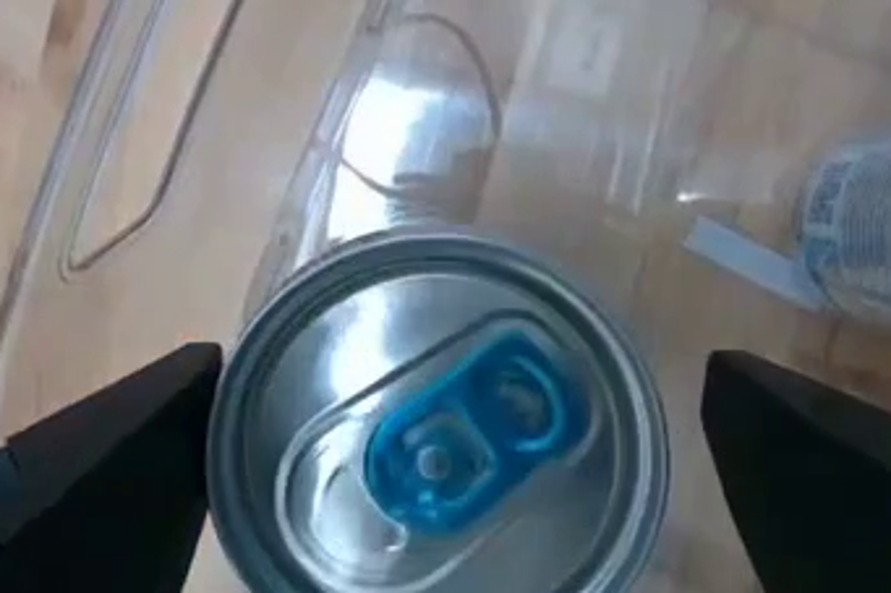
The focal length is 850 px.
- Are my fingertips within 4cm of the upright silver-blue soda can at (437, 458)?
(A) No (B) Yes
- B
